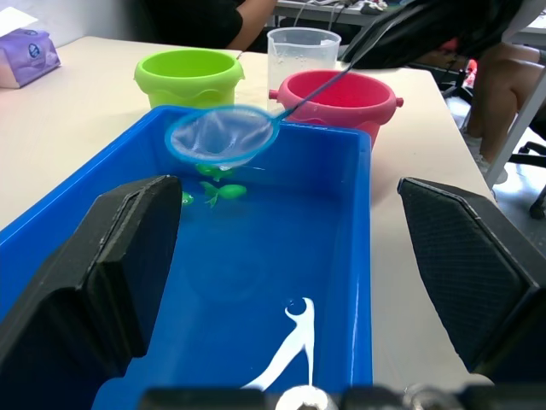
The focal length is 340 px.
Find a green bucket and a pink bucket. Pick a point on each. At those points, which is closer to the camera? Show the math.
Green bucket: at (201, 66), depth ≈ 43.9 cm
Pink bucket: at (361, 108), depth ≈ 30.3 cm
Comparison: 30.3 < 43.9
Closer to the camera: pink bucket
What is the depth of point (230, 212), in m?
0.304
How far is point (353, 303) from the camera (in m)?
0.157
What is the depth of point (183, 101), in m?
0.357
